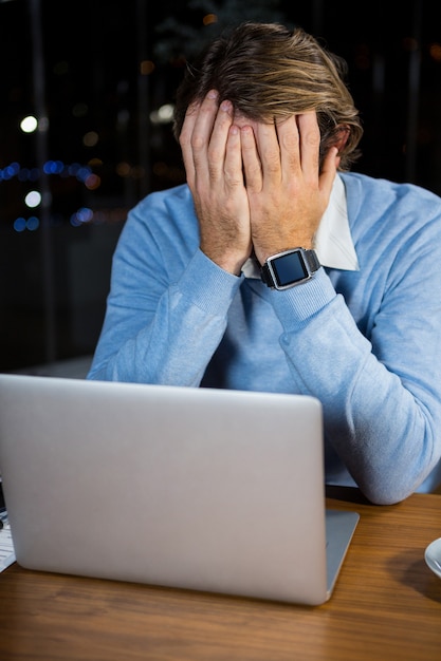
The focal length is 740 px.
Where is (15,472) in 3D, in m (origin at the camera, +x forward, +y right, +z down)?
(0.83, -0.23, 0.16)

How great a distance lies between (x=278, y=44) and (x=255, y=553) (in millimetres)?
900

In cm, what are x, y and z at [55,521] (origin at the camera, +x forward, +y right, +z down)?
(84, -19, 22)

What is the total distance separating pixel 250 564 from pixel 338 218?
776mm

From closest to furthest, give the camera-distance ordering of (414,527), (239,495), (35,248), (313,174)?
(239,495) < (414,527) < (313,174) < (35,248)

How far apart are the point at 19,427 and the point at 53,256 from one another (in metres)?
4.69

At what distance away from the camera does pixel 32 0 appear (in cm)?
493

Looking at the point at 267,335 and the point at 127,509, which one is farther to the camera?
the point at 267,335

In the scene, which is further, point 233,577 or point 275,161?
point 275,161

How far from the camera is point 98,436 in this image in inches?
30.8

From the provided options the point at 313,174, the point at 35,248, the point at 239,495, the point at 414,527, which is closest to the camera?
the point at 239,495

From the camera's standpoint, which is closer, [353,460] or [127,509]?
[127,509]

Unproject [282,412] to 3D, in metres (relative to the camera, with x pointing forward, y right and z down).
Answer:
(0.72, 0.06, 0.08)

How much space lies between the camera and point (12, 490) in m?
0.84

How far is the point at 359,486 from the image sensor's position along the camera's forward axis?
109cm

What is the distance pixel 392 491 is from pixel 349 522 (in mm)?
91

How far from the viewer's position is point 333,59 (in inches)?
56.1

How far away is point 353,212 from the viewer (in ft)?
4.59

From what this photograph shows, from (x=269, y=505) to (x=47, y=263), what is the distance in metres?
4.76

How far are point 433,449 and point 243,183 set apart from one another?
1.71 feet

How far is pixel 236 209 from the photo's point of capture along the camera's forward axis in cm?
121

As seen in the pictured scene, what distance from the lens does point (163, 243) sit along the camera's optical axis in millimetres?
1479

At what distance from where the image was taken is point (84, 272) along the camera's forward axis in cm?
556
